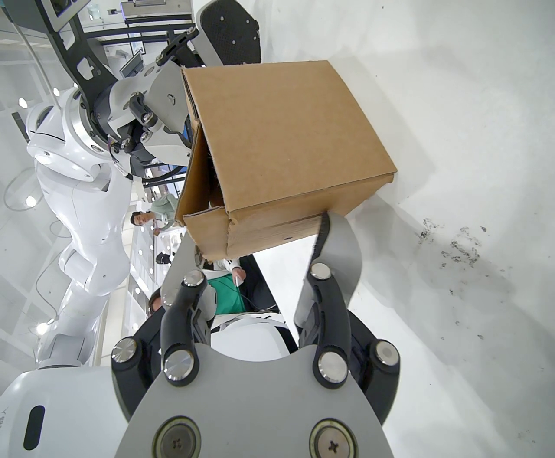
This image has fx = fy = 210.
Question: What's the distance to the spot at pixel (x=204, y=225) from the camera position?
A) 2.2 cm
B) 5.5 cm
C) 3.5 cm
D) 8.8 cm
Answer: D

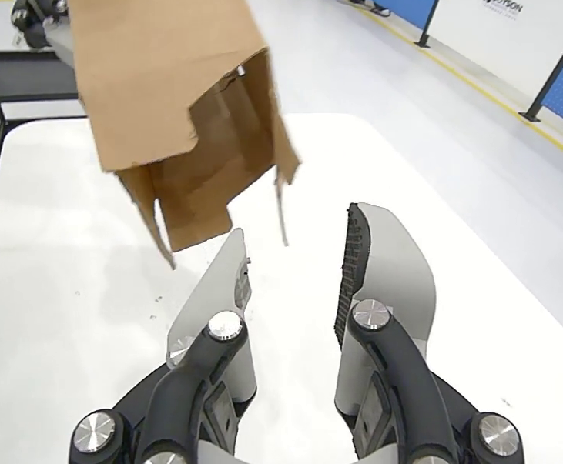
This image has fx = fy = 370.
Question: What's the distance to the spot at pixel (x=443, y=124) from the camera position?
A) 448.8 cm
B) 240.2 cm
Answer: B

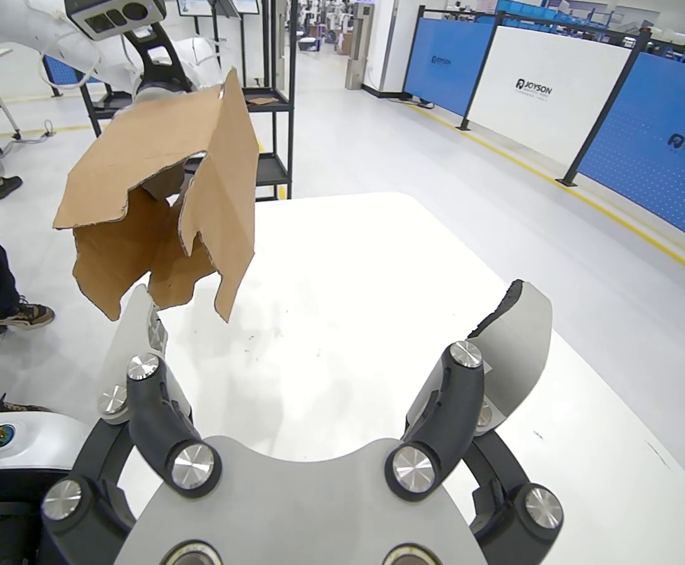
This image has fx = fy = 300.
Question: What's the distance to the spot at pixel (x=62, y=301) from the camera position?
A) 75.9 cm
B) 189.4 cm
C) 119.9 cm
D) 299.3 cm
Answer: C

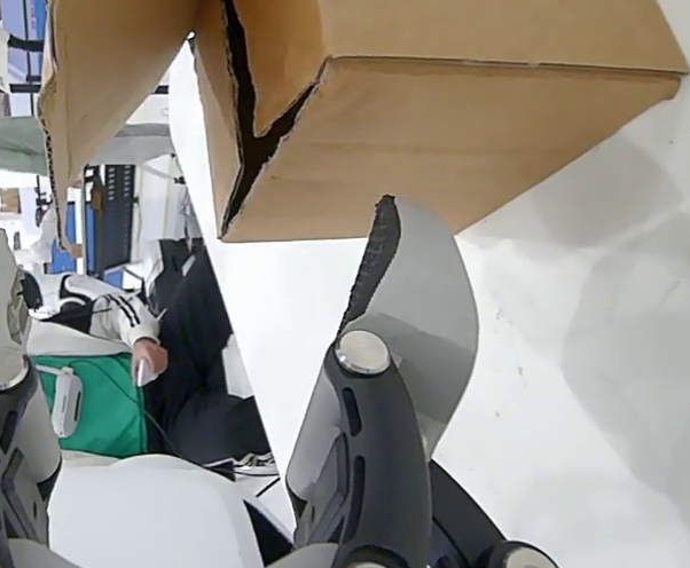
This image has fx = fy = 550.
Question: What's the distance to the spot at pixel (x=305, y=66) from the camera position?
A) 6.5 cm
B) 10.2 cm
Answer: B

